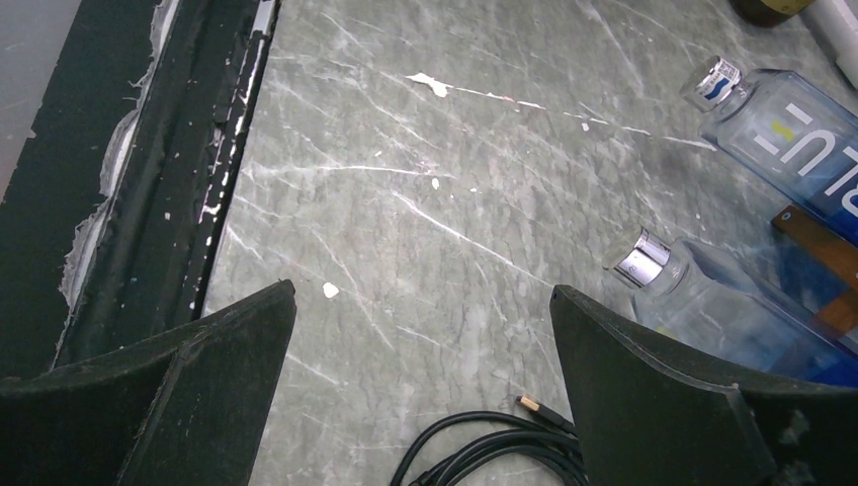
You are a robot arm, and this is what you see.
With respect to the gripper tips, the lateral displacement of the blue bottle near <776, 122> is 23.0 centimeters to the right.
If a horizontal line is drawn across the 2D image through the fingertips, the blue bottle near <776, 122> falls above it.
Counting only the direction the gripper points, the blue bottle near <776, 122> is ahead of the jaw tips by 16.5 centimeters.
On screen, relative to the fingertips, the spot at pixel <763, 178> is higher.
